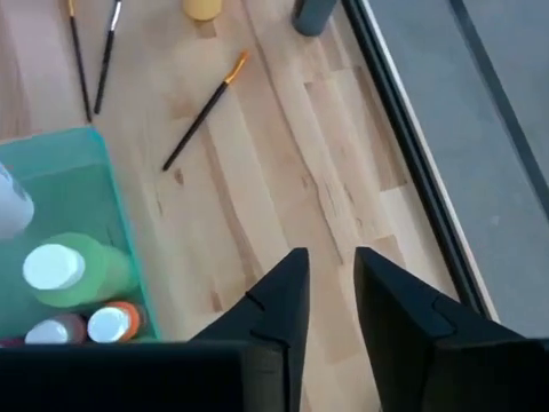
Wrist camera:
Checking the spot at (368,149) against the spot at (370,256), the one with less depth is the spot at (370,256).
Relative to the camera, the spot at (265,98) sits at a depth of 46.3 cm.
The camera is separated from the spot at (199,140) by 43.8 cm.
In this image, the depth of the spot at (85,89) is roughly 42.8 cm.
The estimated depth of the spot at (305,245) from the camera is 42.9 cm.
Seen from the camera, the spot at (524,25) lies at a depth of 171.7 cm.
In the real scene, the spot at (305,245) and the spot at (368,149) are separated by 15.0 cm, point to point.
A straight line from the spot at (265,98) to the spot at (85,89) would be 20.2 cm long.
